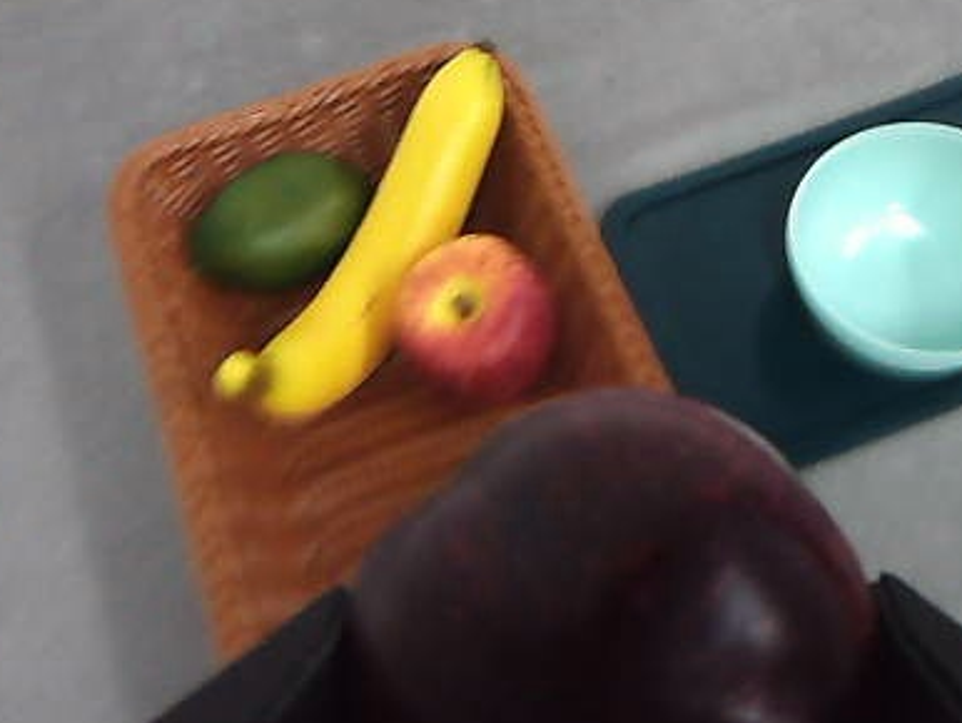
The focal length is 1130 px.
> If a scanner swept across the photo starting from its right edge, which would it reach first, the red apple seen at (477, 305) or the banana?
the red apple
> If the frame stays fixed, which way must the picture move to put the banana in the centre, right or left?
right
